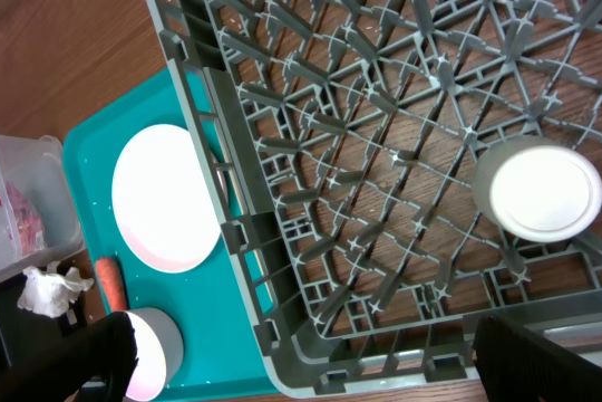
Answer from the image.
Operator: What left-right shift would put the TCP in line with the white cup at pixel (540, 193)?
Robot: 13.4 centimetres right
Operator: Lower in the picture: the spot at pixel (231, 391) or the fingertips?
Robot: the spot at pixel (231, 391)
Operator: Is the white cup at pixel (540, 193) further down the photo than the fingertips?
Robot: no
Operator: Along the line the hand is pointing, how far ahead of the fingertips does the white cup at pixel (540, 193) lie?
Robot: 11.8 centimetres
